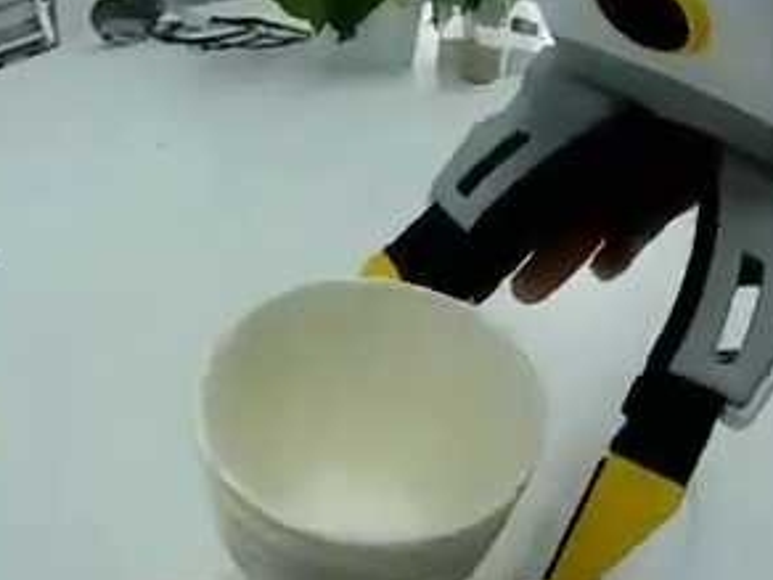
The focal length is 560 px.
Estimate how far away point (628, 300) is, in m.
0.346
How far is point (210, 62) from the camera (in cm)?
72.1
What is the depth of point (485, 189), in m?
0.157
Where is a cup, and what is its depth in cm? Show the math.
Pixel: (366, 425)
Edge pixels: (201, 380), (509, 509)
Size in the image = sqrt((509 - 201)**2 + (509 - 380)**2) = 334 px
Physical size ~ 6.6 cm
Depth = focal length * physical size / size in the image = 560 * 6.6 / 334 = 11.1 cm
